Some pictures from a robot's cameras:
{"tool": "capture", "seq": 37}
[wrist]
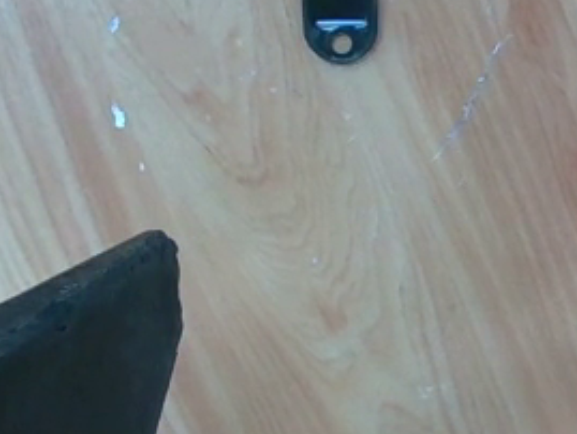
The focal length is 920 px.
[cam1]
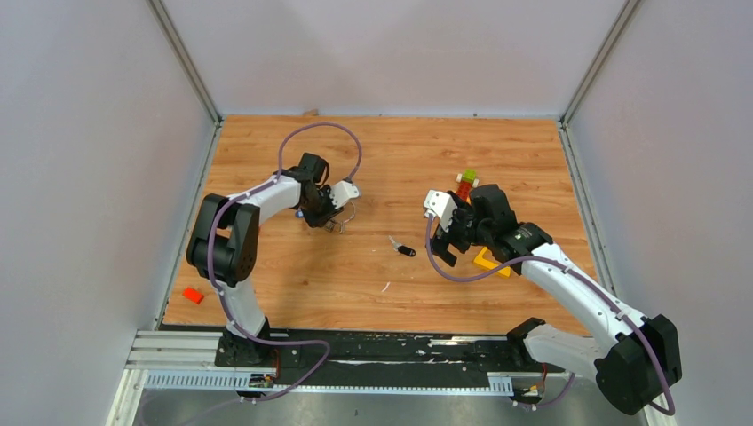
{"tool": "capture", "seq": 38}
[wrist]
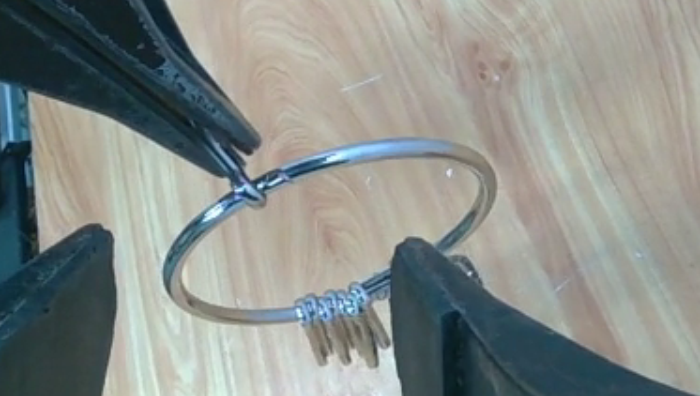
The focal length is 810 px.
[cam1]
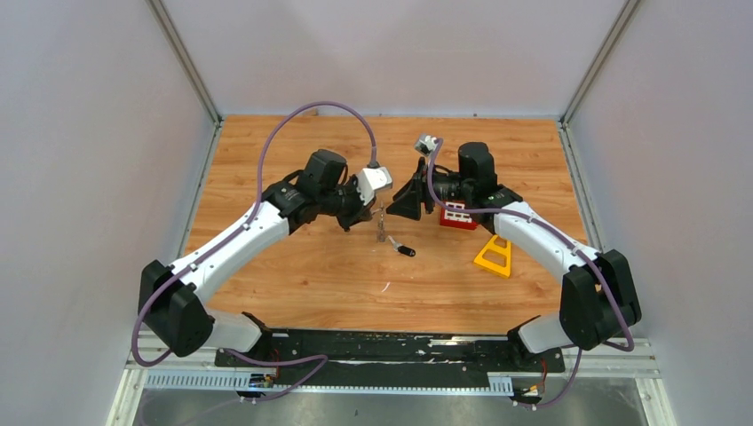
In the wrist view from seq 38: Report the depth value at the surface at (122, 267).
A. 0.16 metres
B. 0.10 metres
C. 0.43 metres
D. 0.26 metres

C

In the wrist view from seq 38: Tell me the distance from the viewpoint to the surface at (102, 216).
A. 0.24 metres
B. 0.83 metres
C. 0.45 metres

C

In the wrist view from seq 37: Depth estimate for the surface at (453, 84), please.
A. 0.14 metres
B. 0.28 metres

B

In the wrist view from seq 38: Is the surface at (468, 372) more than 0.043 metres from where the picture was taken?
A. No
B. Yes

B

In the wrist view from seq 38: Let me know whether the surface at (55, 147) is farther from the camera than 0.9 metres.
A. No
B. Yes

A

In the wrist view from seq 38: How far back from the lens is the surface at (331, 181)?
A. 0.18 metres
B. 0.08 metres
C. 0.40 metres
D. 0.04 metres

C

